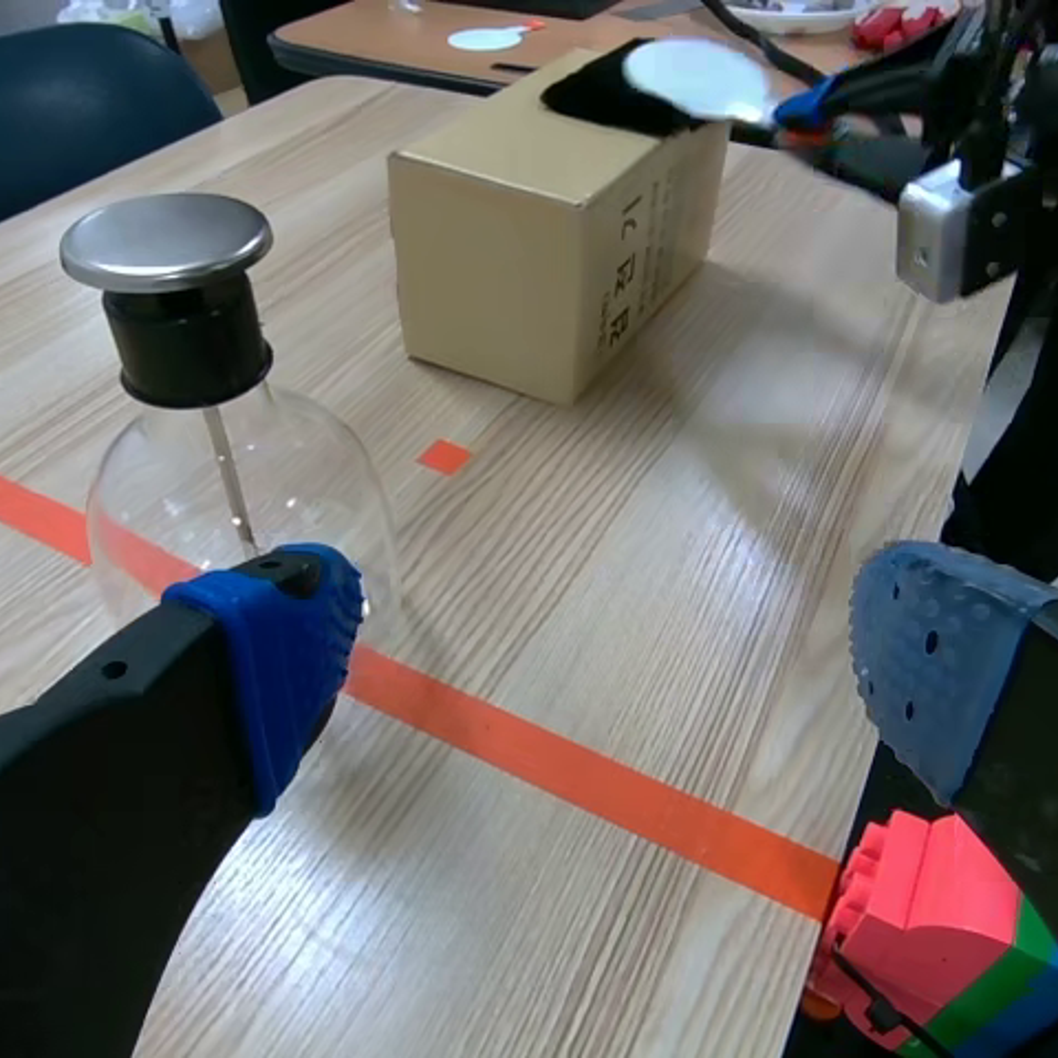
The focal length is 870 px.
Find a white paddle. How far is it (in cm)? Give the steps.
Location: (691, 76)
Edge pixels: (630, 55), (774, 103)
Apparent size = sqrt((774 - 630)^2 + (103 - 55)^2) = 152 px
Physical size ≈ 7.4 cm
Depth = focal length * physical size / apparent size = 870 * 7.4 / 152 = 42.4 cm
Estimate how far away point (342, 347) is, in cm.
45.3
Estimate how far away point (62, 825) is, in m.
0.075
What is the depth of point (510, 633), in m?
0.319
